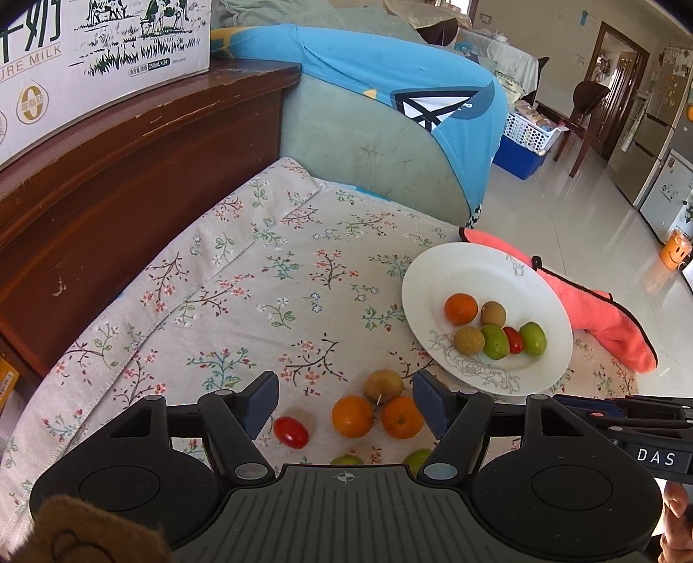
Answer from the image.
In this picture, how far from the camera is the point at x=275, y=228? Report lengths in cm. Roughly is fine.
The depth is 40 cm.
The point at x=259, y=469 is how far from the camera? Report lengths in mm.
Depth: 61 mm.
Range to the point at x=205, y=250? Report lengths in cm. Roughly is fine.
It's about 32 cm away.
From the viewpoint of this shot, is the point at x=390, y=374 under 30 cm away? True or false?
True
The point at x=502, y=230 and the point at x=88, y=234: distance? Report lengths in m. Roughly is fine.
About 1.26 m.
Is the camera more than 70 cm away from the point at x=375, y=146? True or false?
False
